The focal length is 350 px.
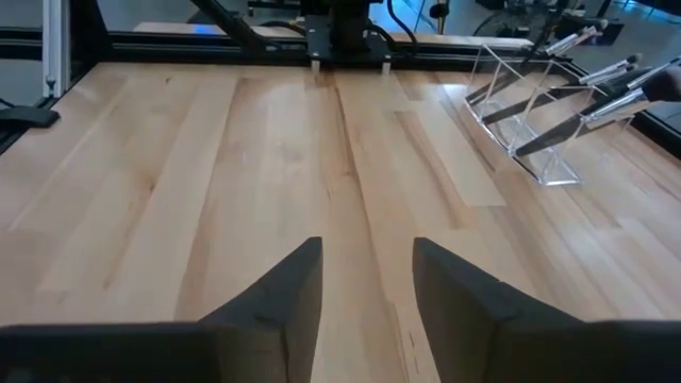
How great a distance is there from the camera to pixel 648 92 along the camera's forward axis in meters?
0.280

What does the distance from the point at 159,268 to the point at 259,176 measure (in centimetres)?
12.0

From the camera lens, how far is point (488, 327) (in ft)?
0.208

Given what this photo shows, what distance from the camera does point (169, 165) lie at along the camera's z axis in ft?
1.072

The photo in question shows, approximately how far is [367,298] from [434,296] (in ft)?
0.512

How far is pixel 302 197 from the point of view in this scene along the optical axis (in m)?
0.307

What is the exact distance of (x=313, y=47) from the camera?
513mm

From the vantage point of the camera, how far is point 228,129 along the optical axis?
379 millimetres

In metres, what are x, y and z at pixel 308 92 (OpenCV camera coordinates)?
(-0.039, -0.135, 0.459)

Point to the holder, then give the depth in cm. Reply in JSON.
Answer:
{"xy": [522, 127], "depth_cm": 38.1}

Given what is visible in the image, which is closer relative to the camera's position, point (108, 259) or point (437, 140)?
point (108, 259)

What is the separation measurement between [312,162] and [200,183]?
0.349ft

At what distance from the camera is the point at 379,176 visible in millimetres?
337

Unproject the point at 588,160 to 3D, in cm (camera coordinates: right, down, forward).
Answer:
(28.4, -3.8, 38.7)

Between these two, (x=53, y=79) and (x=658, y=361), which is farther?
(x=53, y=79)

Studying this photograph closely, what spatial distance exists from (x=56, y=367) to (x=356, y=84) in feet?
1.591

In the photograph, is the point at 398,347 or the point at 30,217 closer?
the point at 398,347

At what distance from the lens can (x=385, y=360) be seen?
0.676 ft
